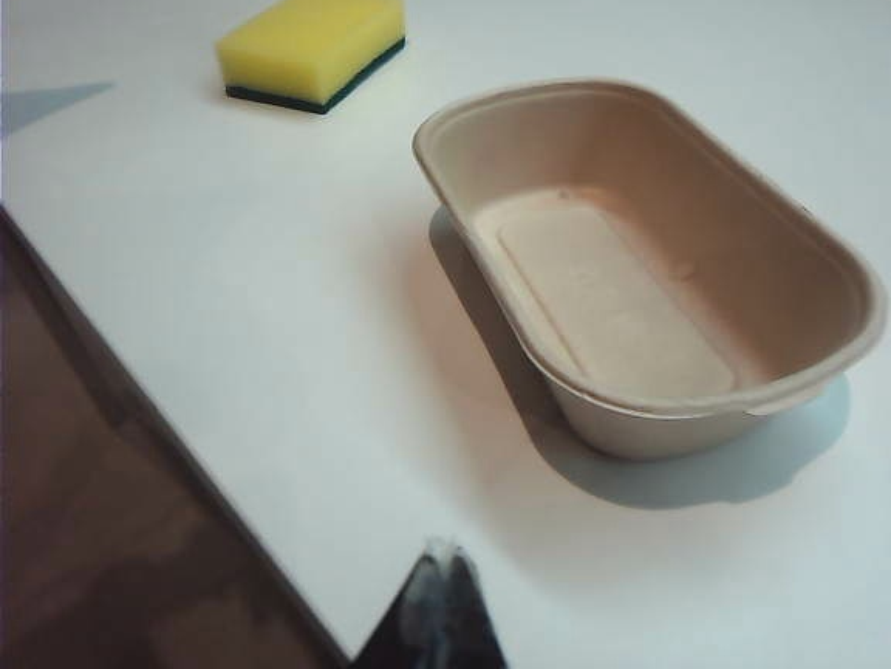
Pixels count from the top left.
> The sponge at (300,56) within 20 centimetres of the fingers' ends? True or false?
False.
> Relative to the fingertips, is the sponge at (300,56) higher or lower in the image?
Higher.
